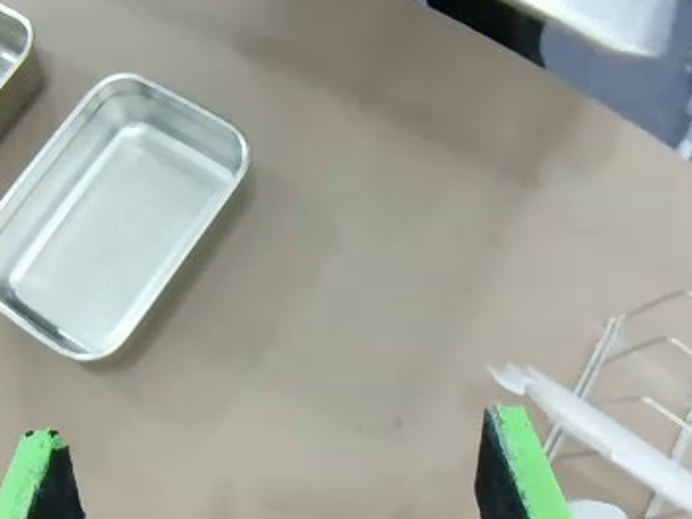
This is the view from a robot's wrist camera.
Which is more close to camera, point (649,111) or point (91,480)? point (91,480)
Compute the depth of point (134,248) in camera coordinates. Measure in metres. 0.49
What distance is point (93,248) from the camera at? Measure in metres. 0.48
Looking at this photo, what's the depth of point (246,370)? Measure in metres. 0.46
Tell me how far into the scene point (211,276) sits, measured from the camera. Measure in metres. 0.48
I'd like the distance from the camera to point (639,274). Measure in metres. 0.51
